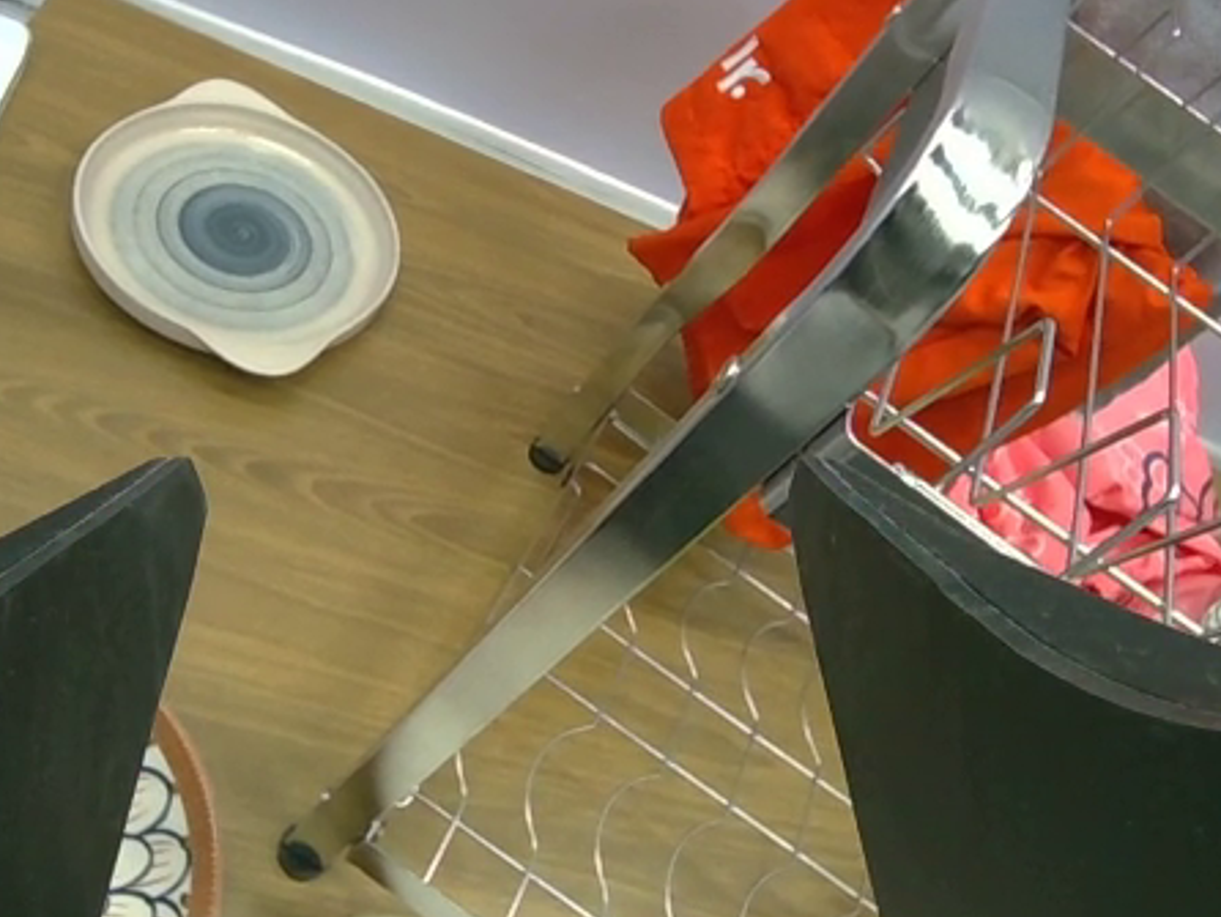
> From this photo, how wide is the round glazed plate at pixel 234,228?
183 millimeters
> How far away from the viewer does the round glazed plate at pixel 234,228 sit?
630 millimeters
